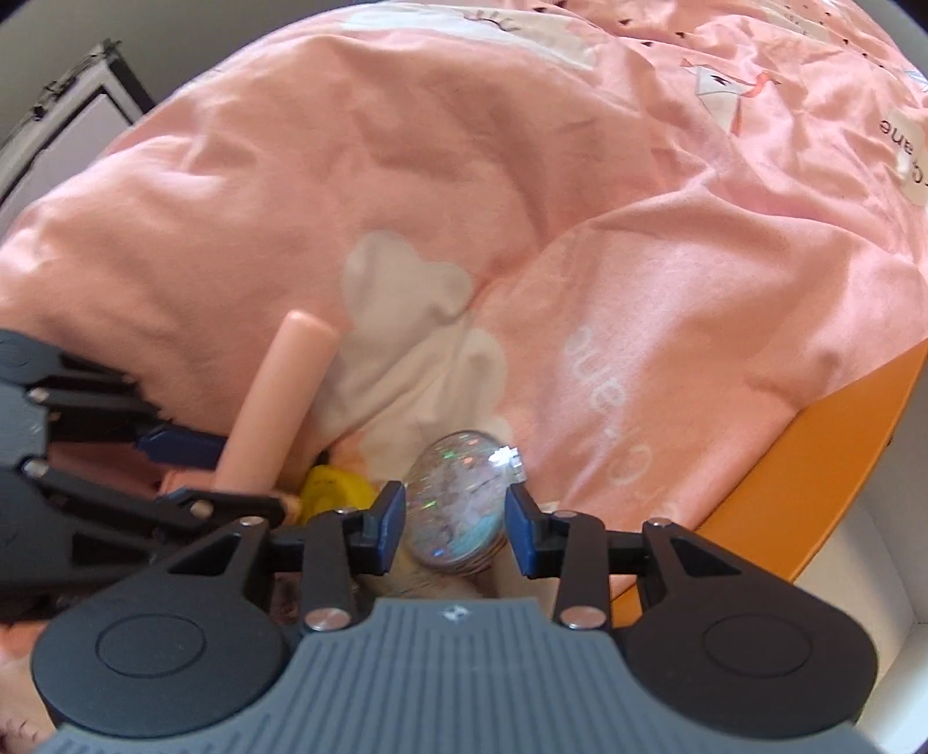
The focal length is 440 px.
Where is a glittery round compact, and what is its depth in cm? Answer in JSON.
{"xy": [459, 482], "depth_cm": 20.2}
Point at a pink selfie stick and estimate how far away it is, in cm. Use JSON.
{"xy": [304, 347], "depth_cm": 17.3}
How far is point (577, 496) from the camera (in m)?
0.20
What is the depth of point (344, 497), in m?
0.20
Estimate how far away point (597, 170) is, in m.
0.22
